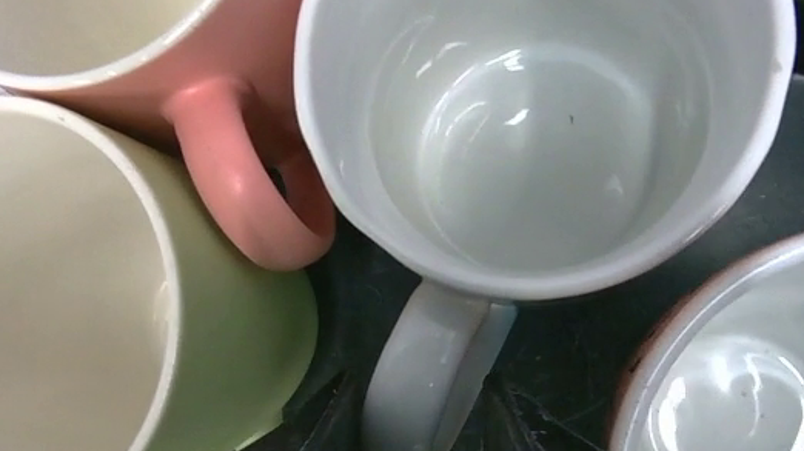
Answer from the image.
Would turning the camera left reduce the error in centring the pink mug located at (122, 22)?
Yes.

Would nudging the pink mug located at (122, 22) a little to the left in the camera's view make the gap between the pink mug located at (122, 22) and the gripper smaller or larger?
Larger.

